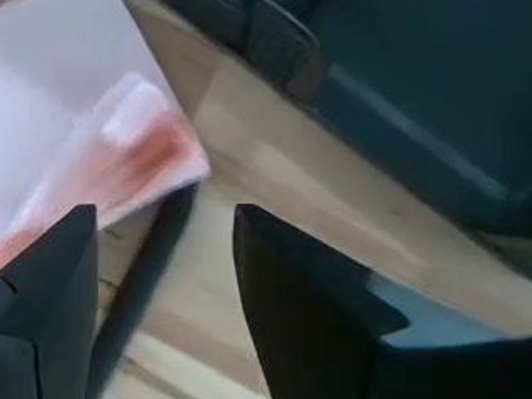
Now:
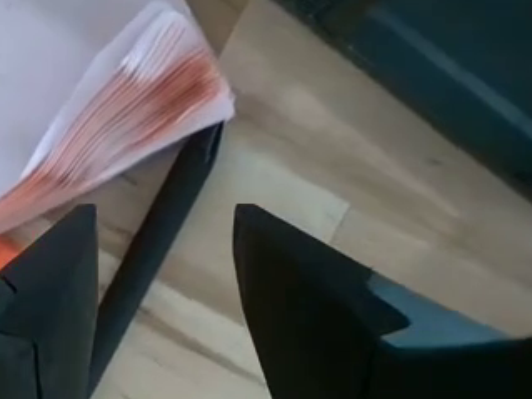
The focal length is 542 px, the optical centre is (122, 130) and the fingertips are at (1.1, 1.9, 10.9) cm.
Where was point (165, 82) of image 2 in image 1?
[142, 145]
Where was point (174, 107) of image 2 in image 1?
[151, 167]
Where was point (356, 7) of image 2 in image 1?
[311, 78]
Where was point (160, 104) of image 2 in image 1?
[139, 165]
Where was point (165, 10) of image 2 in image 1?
[141, 82]
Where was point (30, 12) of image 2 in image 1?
[19, 80]
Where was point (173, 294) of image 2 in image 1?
[157, 344]
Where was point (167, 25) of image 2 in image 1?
[142, 95]
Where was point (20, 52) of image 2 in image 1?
[10, 116]
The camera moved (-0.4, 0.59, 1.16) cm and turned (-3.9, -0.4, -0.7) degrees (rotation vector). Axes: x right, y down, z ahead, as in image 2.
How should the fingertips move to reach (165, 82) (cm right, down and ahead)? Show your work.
Match in image 1: (142, 145)
Lens distortion: small
Without the rotation = (142, 145) rotated by (3.9, 0.4, 0.7) degrees = (146, 108)
Disparity in y = 108 − 82 = 26 px
Pixels from centre = 108 − 130 = -22 px
Depth = (focal length × move down − pixels from centre × move ahead) / disparity = (542 × 0.59 − (-22) × 1.16) / 26 = (319.78 − (-25.52)) / 26 = 345.3 / 26 = 13.3 cm
Right of the camera = (x − centre x) × depth / focal length = (165 − 122) × 13.3 / 542 = 1.1 cm
Down from the camera = (y − centre y) × depth / focal length = (82 − 130) × 13.3 / 542 = -1.2 cm
From the fingertips = (right, down, depth) − fingertips = (1.1, -1.2, 13.3) − (1.1, 1.9, 10.9) = (0.0, -3.1, 2.4) cm
If I closed now, would that point be between the fingertips? no
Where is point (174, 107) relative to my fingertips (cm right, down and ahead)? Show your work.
Match in image 1: (151, 167)
Lens distortion: small
Without the rotation = (151, 167) rotated by (3.9, 0.4, 0.7) degrees = (154, 130)
Disparity in y = 130 − 107 = 23 px
Pixels from centre = 130 − 130 = 0 px
Depth = (focal length × move down − pixels from centre × move ahead) / disparity = (542 × 0.59 − 0 × 1.16) / 23 = (319.78 − 0) / 23 = 319.78 / 23 = 13.9 cm
Right of the camera = (x − centre x) × depth / focal length = (174 − 122) × 13.9 / 542 = 1.3 cm
Down from the camera = (y − centre y) × depth / focal length = (107 − 130) × 13.9 / 542 = -0.6 cm
From the fingertips = (right, down, depth) − fingertips = (1.3, -0.6, 13.9) − (1.1, 1.9, 10.9) = (0.2, -2.5, 3.0) cm
If I closed now, would that point be between the fingertips? no
